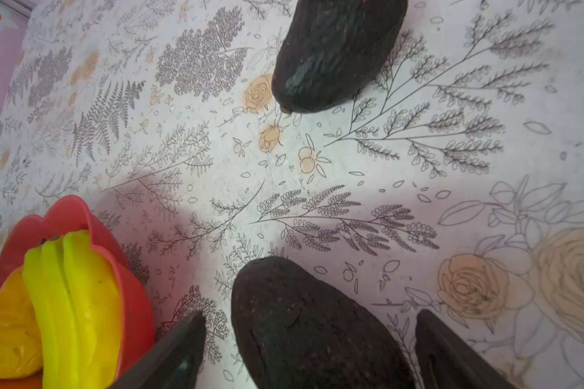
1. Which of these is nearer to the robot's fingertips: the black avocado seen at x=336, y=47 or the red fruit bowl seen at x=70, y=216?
black avocado
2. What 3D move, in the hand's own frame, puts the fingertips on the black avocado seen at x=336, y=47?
right 1.1 cm / up 9.6 cm / forward 6.3 cm
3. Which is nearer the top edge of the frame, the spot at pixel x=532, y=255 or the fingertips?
the spot at pixel x=532, y=255
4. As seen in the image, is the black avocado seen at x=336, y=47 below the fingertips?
no
